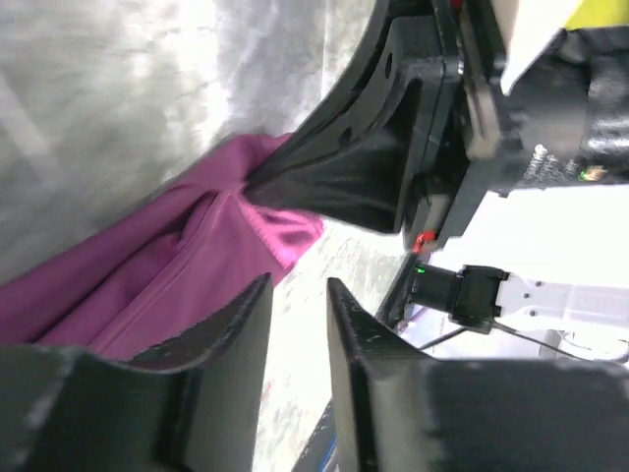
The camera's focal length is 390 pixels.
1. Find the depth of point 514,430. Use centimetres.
It's 3.0 centimetres away.
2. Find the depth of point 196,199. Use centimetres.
It's 17.0 centimetres away.
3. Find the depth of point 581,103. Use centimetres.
It's 12.2 centimetres away.
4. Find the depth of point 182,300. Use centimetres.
It's 16.9 centimetres away.
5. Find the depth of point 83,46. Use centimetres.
It's 12.4 centimetres away.
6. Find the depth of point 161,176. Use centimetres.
It's 16.2 centimetres away.
